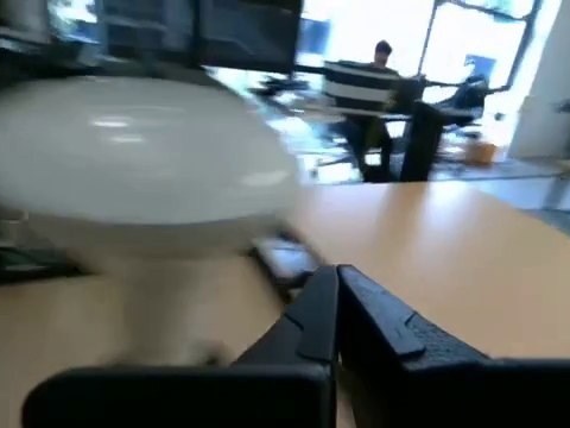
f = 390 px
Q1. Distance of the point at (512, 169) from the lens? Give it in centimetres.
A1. 387.8

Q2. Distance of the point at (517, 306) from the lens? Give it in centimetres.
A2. 62.4

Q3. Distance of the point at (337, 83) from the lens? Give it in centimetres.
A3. 216.3

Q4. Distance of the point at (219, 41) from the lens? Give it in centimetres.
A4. 288.2

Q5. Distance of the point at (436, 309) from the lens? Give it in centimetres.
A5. 59.6

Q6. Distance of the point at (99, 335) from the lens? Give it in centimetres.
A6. 45.8

